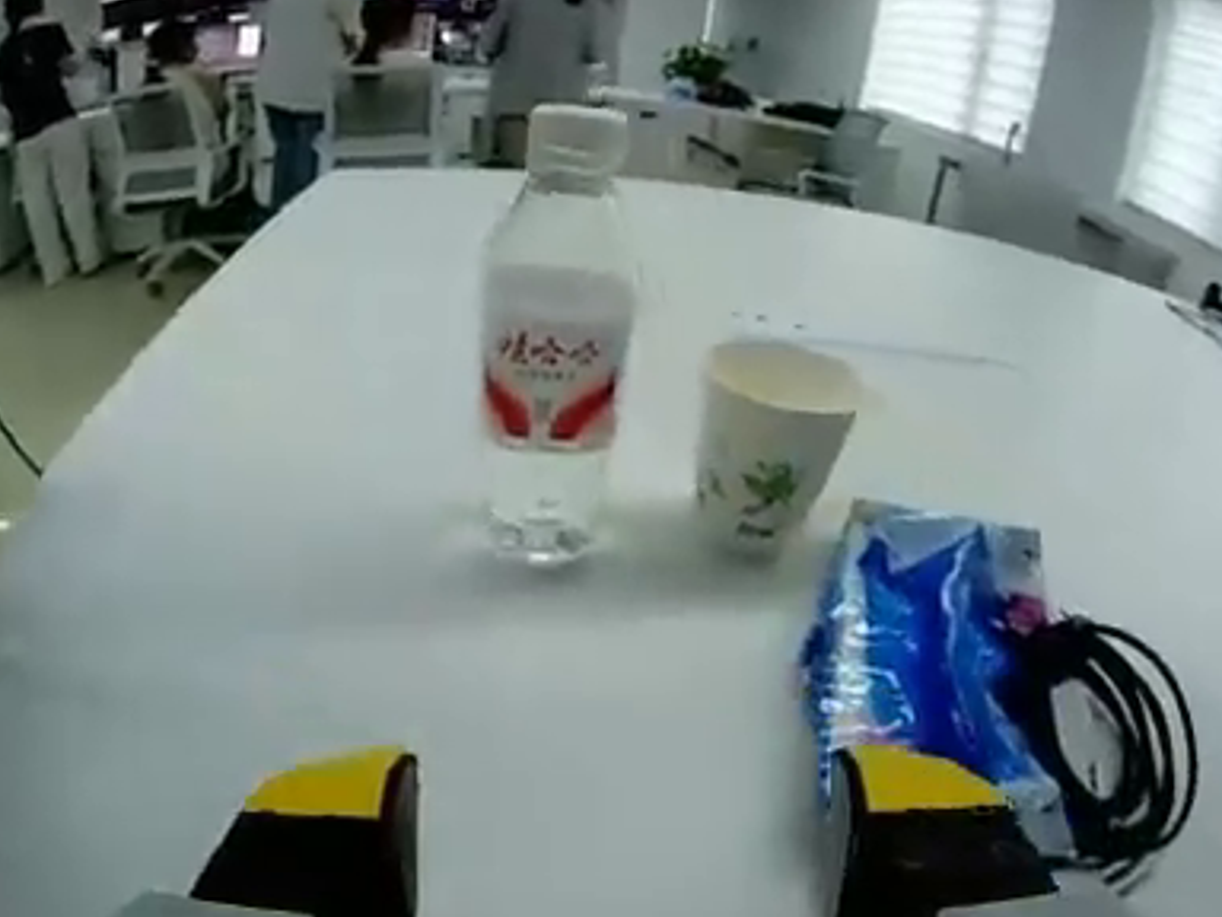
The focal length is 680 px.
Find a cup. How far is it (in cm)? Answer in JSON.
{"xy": [774, 399], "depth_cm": 26.5}
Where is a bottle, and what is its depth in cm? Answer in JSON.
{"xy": [561, 275], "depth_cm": 21.2}
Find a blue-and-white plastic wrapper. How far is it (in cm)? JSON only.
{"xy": [930, 593], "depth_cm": 24.2}
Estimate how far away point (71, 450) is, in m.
0.29
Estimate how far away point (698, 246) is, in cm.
70.7
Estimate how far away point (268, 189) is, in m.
2.52
